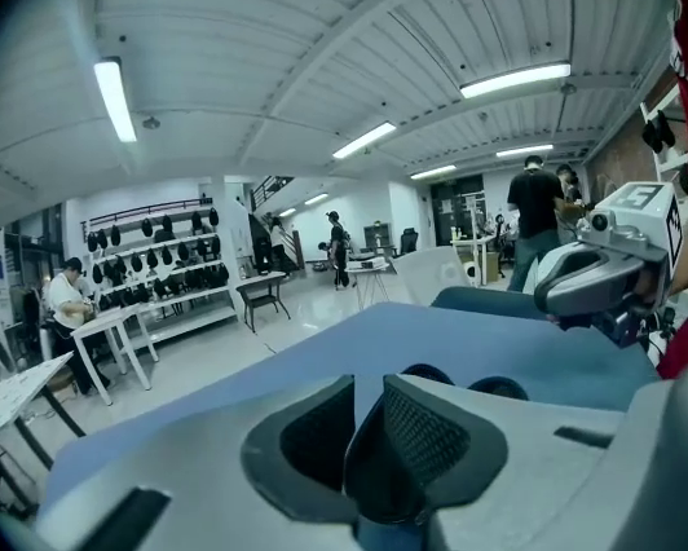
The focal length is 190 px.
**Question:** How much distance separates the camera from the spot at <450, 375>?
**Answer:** Approx. 0.8 ft.

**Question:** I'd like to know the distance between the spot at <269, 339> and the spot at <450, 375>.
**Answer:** Approx. 7.9 ft.

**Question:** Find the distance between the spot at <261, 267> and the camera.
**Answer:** Approx. 15.1 ft.

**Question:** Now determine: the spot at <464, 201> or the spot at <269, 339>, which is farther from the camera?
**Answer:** The spot at <464, 201>.

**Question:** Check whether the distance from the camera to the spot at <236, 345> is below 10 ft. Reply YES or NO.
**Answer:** YES.

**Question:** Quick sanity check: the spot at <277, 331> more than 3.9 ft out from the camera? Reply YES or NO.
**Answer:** YES.

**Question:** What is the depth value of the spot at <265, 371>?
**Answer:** Approx. 1.1 ft.

